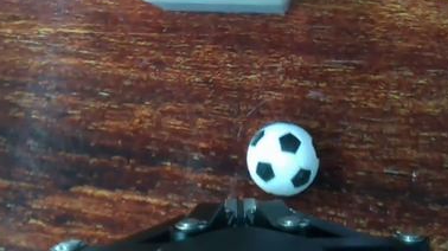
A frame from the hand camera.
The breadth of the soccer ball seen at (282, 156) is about 3.3 centimeters.
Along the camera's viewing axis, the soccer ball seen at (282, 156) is 25.3 centimeters out.
